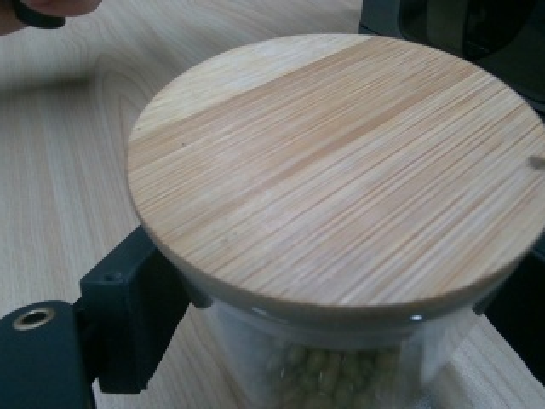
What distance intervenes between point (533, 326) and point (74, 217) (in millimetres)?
196

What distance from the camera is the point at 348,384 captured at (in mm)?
62

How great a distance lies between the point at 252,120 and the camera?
68 millimetres

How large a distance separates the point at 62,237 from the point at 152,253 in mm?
133

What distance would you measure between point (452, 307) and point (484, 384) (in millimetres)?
97

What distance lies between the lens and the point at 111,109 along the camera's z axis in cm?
26.9

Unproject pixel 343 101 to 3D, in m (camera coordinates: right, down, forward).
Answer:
(0.014, -0.020, 0.070)

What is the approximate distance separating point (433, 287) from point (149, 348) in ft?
0.182

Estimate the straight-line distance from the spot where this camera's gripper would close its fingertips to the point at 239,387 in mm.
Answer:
63

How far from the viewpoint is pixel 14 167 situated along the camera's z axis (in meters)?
0.228

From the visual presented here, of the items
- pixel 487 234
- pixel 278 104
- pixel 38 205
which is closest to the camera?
pixel 487 234

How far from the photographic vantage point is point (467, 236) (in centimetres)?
4.8

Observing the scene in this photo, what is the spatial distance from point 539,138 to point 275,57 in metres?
0.055

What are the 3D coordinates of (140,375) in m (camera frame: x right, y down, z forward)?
(-0.025, 0.032, 0.071)

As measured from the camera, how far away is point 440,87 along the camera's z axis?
0.071m

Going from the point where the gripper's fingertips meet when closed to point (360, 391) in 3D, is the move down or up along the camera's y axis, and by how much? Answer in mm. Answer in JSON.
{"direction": "down", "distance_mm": 26}

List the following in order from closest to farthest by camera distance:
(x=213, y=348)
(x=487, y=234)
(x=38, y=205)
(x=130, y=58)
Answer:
1. (x=487, y=234)
2. (x=213, y=348)
3. (x=38, y=205)
4. (x=130, y=58)

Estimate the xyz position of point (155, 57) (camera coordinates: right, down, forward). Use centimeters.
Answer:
(-10.1, -12.9, 33.1)

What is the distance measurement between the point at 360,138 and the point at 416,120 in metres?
0.012

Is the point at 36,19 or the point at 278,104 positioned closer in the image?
the point at 278,104

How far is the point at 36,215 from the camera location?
0.645 feet

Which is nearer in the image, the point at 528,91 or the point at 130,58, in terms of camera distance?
the point at 528,91

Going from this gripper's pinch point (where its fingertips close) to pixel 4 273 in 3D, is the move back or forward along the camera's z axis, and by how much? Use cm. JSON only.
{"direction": "forward", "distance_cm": 6.0}

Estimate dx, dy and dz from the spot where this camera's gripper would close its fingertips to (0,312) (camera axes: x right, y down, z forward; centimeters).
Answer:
(-12.6, 3.7, 4.6)

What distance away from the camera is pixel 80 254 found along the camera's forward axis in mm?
174

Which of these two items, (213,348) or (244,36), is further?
(244,36)

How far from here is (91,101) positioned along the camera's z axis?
0.279 metres
